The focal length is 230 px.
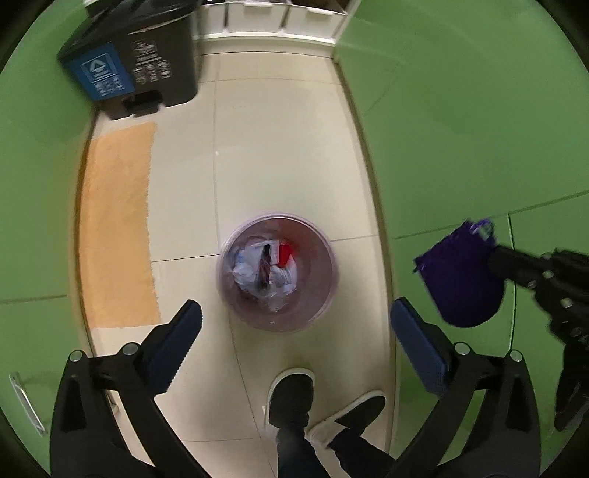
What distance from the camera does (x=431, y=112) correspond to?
366 mm

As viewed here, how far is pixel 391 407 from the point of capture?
0.600 metres

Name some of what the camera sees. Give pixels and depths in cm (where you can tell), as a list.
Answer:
- blue label [102,71]
- patterned black stick [264,266]: 51.0 cm
- small round purple waste bin [320,298]: 41.7 cm
- orange mat [113,228]: 49.1 cm

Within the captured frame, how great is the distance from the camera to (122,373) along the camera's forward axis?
0.048 metres

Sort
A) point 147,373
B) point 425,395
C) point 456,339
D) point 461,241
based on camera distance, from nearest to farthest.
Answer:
point 147,373 < point 461,241 < point 456,339 < point 425,395

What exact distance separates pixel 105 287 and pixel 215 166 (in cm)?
47.8

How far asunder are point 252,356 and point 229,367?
73 millimetres

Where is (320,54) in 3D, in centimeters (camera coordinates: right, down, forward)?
(11.2, -77.3, 71.8)

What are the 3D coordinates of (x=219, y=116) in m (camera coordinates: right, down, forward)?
(-0.230, -0.377, 0.601)

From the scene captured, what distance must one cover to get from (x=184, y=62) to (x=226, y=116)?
0.751ft

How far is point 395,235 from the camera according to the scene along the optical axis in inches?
22.94

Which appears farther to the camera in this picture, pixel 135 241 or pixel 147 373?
pixel 135 241

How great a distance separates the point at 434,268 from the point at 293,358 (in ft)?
1.757

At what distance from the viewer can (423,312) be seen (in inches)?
18.89

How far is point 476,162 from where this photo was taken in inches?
11.52

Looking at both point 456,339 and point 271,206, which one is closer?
point 456,339

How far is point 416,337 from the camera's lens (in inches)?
3.06

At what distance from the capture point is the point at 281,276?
52.0 cm
